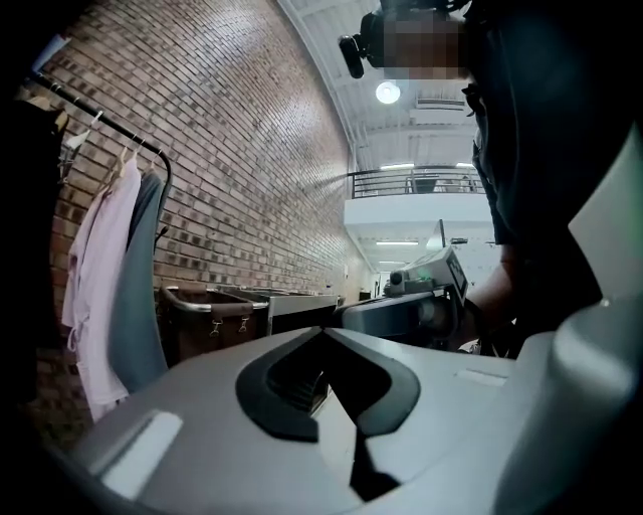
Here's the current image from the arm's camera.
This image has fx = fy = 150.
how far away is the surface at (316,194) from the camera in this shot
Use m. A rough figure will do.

1.98 m, roughly.

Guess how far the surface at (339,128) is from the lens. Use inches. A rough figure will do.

116 in or so.

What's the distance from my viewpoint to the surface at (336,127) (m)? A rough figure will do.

Approximately 2.73 m.

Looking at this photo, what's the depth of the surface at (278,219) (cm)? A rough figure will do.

130 cm, roughly.

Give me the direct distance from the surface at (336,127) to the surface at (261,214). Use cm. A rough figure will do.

Roughly 310 cm in a straight line.

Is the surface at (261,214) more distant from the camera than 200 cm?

No.

